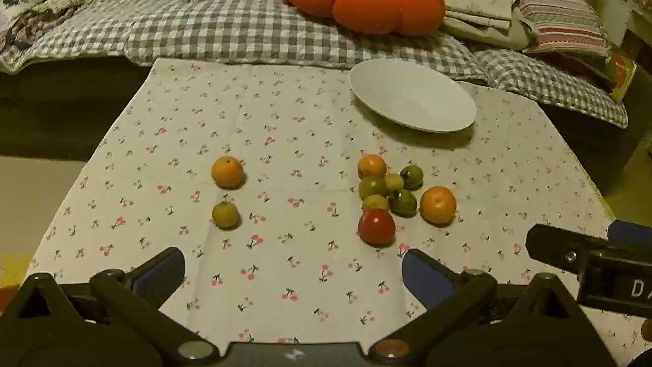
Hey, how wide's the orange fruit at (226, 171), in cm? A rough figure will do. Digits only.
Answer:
3
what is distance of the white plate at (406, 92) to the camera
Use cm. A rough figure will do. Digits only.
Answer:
54
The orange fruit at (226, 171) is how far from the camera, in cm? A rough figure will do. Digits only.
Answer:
36
